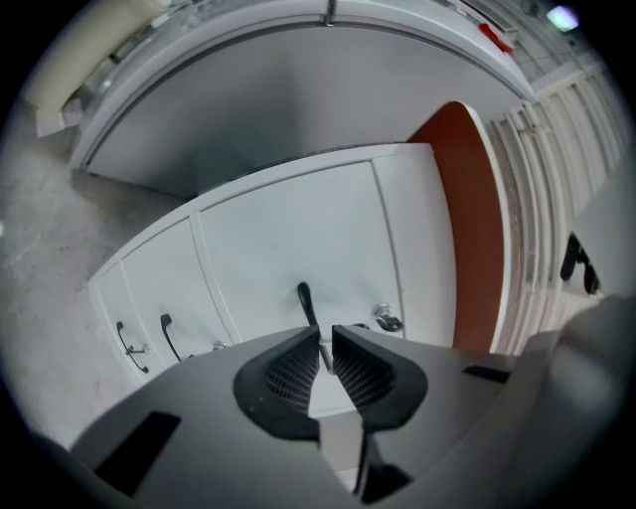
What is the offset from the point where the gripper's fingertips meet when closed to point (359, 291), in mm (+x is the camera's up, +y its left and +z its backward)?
(17, -30, -28)

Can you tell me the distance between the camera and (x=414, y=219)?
0.130 metres

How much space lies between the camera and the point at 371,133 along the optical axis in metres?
0.488

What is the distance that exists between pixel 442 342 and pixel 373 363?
0.178 m

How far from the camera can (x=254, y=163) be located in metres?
0.525

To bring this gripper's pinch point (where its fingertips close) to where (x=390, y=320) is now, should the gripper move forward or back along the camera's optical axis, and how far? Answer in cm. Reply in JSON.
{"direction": "forward", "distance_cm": 2.0}

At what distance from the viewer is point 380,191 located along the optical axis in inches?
5.04

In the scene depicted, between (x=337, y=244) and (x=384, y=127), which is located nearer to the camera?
(x=337, y=244)

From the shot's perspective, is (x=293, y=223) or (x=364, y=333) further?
(x=293, y=223)

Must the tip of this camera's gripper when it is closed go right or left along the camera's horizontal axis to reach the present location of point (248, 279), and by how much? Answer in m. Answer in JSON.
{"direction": "left", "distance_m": 0.074}

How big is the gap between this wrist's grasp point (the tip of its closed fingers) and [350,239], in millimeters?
72

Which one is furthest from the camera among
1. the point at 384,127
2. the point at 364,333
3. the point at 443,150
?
the point at 384,127

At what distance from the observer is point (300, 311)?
142mm

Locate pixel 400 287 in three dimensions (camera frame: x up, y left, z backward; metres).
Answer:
(-0.035, -0.082, -0.139)

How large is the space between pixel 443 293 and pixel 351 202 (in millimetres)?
147

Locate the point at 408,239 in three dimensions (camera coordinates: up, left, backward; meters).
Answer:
(0.014, -0.086, -0.133)

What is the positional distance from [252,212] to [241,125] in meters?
0.390

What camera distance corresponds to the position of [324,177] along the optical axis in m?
0.122

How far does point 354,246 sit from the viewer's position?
133 millimetres

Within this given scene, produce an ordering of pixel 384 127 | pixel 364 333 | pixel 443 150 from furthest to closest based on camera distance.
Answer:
pixel 384 127 → pixel 443 150 → pixel 364 333

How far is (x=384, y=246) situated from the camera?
0.438ft

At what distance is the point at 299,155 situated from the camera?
1.864 ft

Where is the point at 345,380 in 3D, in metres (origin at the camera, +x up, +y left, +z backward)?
(-0.087, -0.017, -0.084)

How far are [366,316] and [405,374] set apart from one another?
9.7 centimetres

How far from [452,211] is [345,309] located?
0.153 meters

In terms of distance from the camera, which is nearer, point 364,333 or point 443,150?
point 364,333
